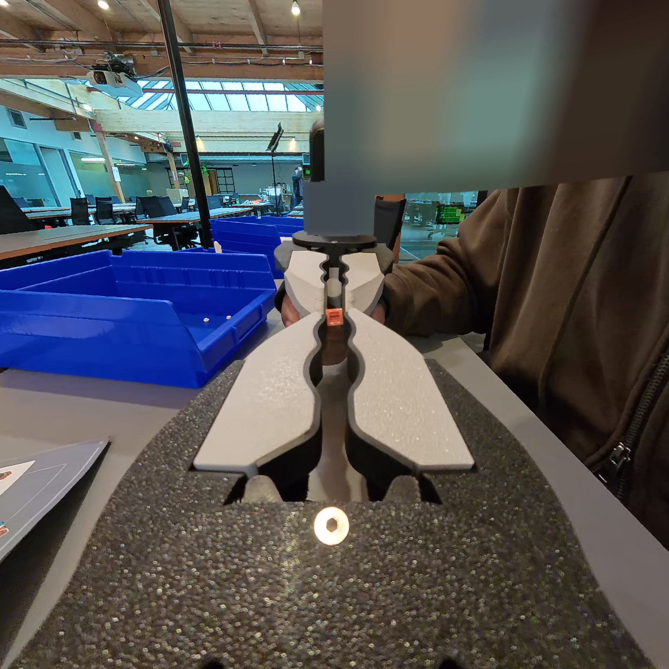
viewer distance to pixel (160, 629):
4cm.
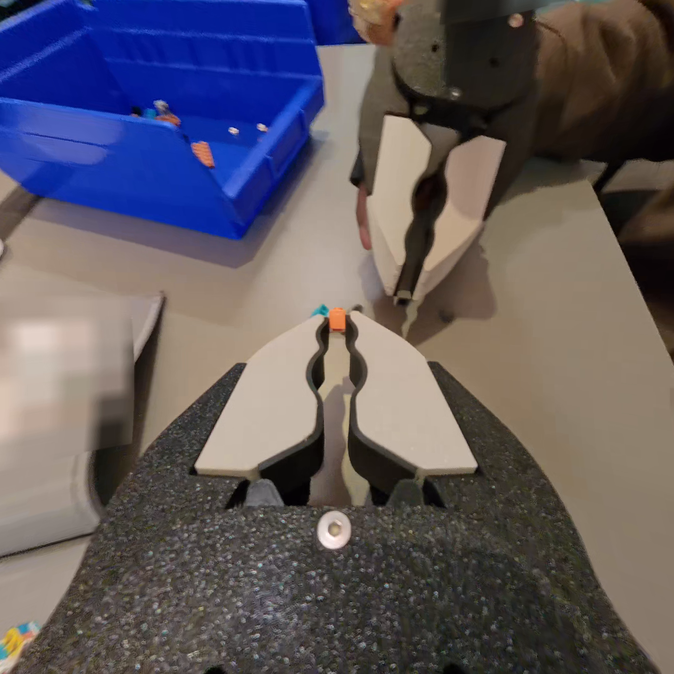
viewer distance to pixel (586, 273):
22cm.
